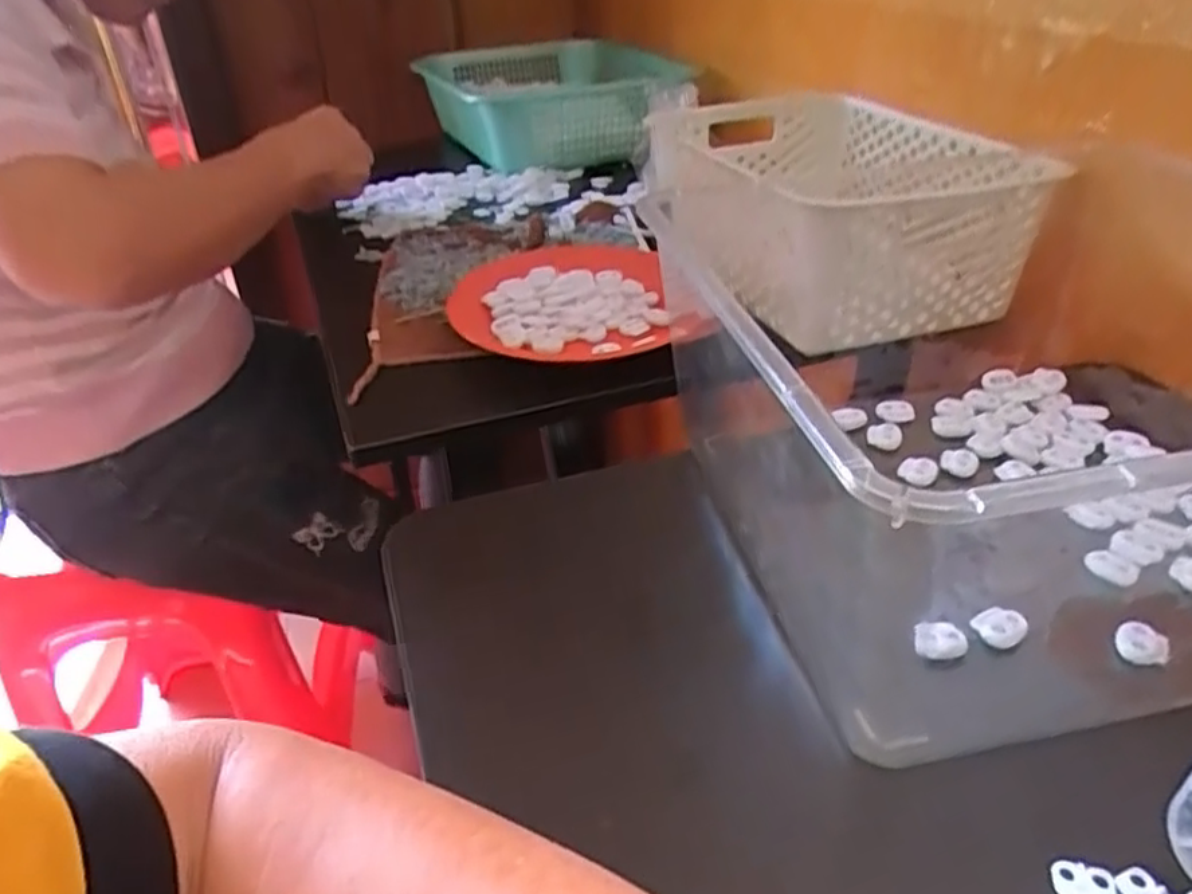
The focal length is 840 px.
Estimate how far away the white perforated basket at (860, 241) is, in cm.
70.5
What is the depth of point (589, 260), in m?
0.650
